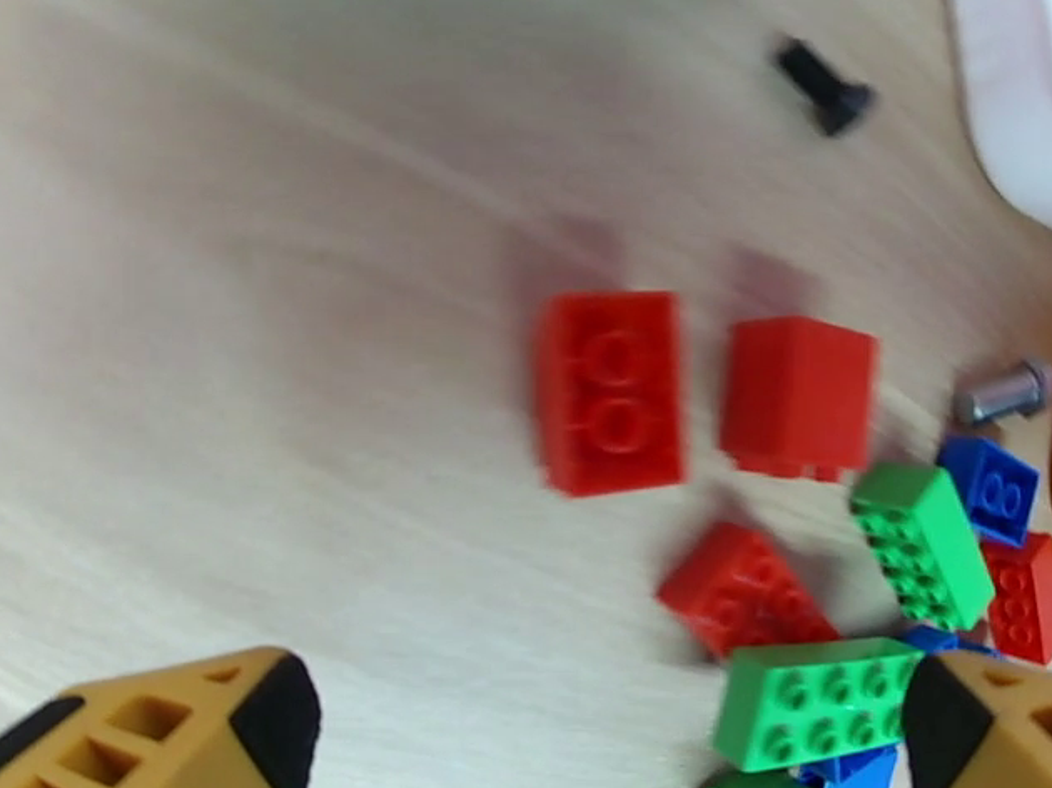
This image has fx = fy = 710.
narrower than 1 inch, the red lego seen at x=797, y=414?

no

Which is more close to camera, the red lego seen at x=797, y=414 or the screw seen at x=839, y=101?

the red lego

